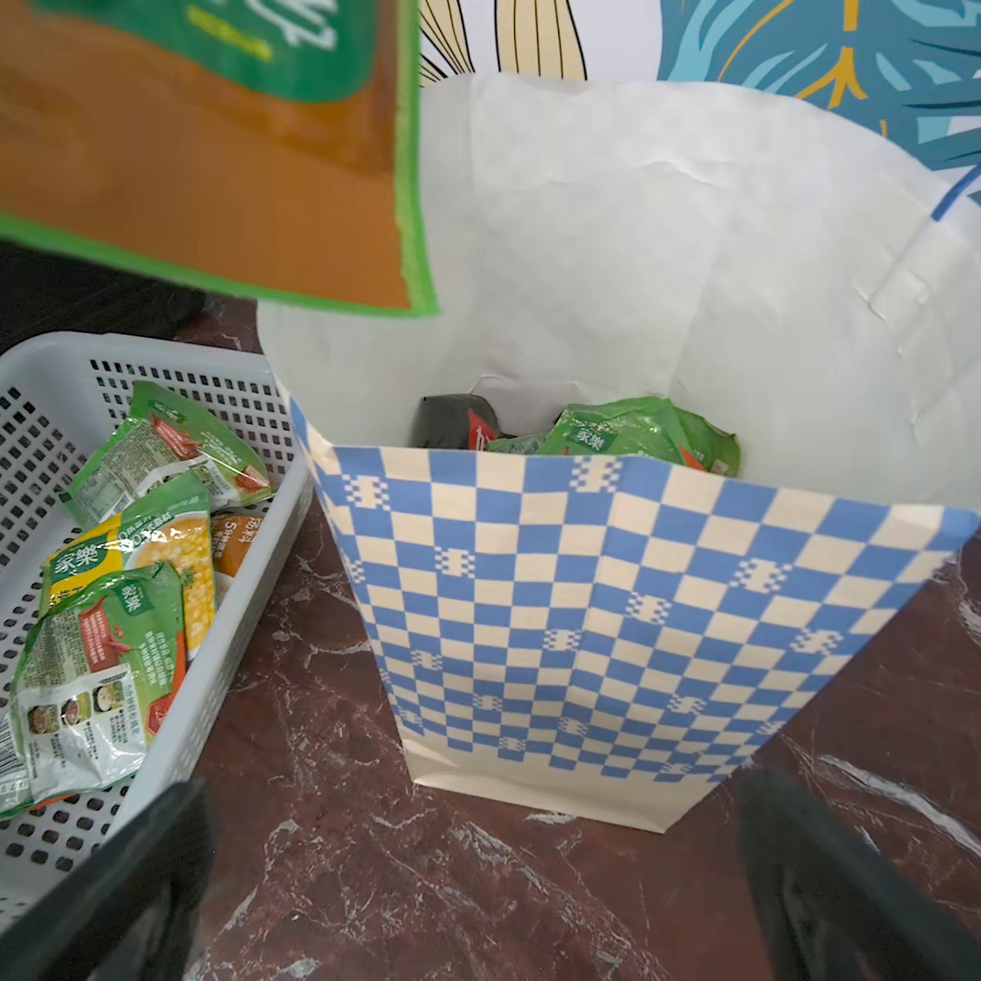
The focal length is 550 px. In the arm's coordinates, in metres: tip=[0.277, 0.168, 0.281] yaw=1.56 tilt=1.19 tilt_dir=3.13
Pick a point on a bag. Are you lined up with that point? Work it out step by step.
Bag: at (593, 595)
Where the gripper would land if it went straight down: (473, 943)
Error right in the picture: about 0.035 m
Error up in the picture: about 0.063 m
Picture right, in the arm's axes = (cos(yaw), sin(yaw)) = (cos(1.56), sin(1.56)) = (0.011, 1.000)
Picture up, in the arm's axes = (-sin(yaw), cos(yaw)) = (-1.000, 0.011)
Move = error right * picture right + error up * picture up = 0.035 * (0.011, 1.000) + 0.063 * (-1.000, 0.011) = (-0.063, 0.036) m
Goal = tip + move = (0.277, 0.168) + (-0.063, 0.036) = (0.214, 0.204) m
Distance to move = sqrt((-0.063)^2 + 0.036^2) = 0.073 m
Lined up (within 0.02 m)? 0.073 >= 0.02, so no
